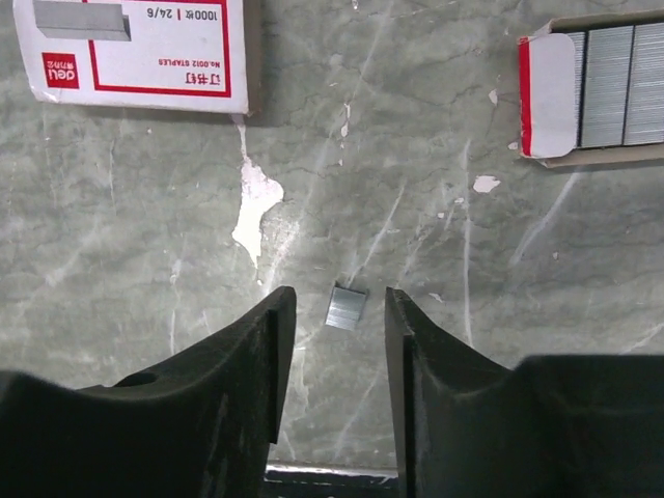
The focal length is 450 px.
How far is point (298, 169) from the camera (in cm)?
15.8
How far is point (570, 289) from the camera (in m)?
0.168
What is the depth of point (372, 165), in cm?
15.6
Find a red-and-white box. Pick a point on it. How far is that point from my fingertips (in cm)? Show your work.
Where the fingertips would meet: pixel (339, 303), depth ~ 14.9 cm
Red-and-white box: pixel (182, 64), depth ~ 13.2 cm
Forward = object depth - fingertip depth = 13.2 - 14.9 = -1.7 cm
Right of the fingertips ~ -4.6 cm
Down from the fingertips ~ -7.2 cm
Straight-line distance = sqrt(forward**2 + right**2 + down**2) = sqrt((-1.7)**2 + (-4.6)**2 + (-7.2)**2) = 8.7 cm
